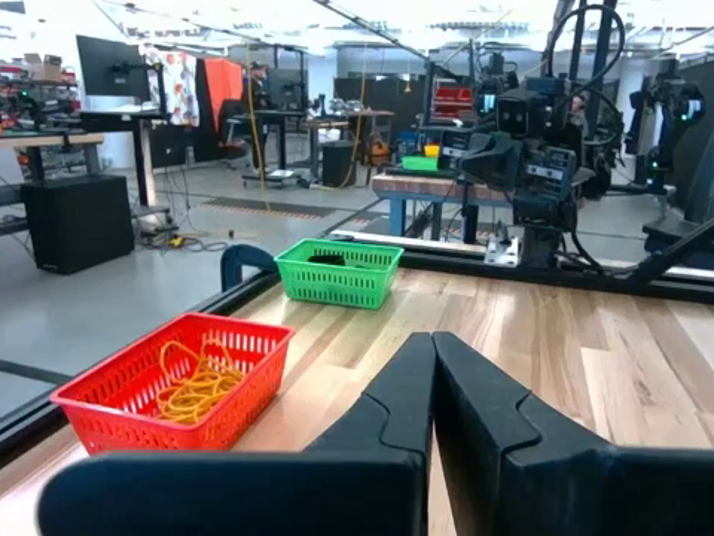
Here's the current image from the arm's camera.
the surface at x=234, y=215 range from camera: 4.74 m
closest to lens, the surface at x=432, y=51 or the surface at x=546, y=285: The surface at x=546, y=285
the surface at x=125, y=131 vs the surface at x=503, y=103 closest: The surface at x=503, y=103
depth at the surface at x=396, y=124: 4.95 m
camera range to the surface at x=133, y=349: 0.40 m
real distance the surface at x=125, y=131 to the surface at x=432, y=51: 2.88 m
